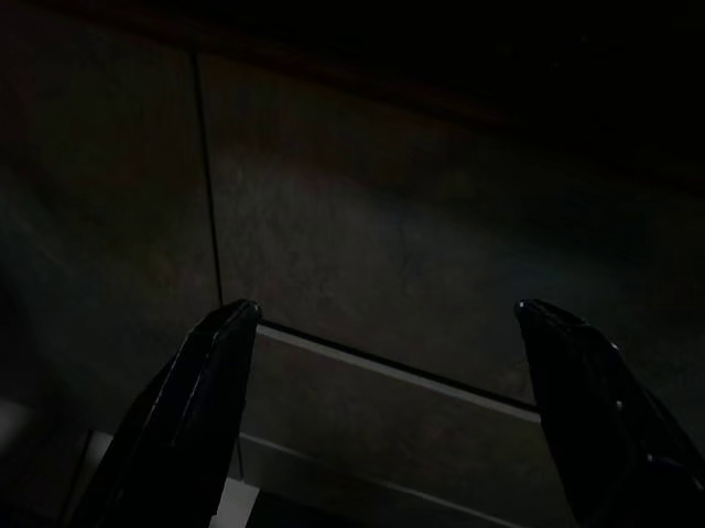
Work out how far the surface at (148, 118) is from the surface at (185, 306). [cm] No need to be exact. 15cm
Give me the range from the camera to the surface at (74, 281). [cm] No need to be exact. 33cm
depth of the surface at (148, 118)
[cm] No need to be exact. 20cm
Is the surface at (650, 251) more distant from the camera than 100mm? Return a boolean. true
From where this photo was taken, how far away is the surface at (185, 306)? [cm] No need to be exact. 31cm
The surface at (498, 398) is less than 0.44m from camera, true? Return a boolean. true
